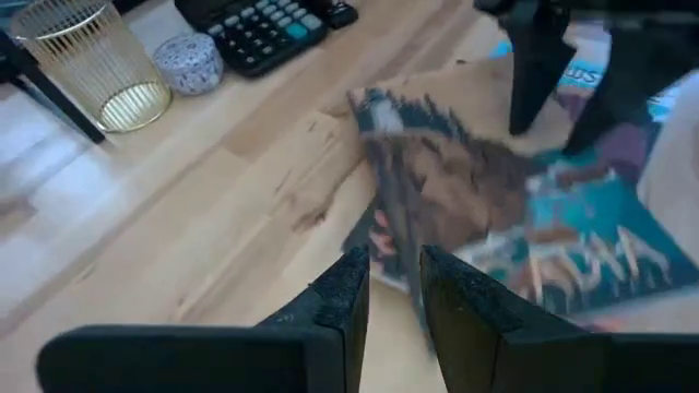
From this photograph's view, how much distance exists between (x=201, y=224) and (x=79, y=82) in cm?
18.4

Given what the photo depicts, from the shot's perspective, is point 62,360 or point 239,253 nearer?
point 62,360

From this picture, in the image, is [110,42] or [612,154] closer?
[612,154]

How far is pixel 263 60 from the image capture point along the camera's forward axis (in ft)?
1.217

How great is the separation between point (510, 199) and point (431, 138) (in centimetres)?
7.7

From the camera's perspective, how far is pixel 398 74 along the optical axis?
0.361m

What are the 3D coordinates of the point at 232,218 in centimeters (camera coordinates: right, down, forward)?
(-9.6, 1.5, 28.1)

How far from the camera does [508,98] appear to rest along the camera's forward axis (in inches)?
11.28

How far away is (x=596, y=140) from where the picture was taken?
22.0 centimetres

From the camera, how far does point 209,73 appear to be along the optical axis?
0.354 metres

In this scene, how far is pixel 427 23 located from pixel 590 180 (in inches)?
10.35

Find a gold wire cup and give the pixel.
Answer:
(97,66)

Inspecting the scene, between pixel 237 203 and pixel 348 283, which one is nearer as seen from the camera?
pixel 348 283

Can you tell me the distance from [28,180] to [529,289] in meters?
0.429

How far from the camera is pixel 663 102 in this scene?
0.308 m

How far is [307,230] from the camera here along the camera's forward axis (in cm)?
26.9

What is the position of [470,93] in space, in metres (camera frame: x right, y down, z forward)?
(0.100, -0.091, 0.299)

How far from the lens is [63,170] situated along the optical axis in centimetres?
32.7
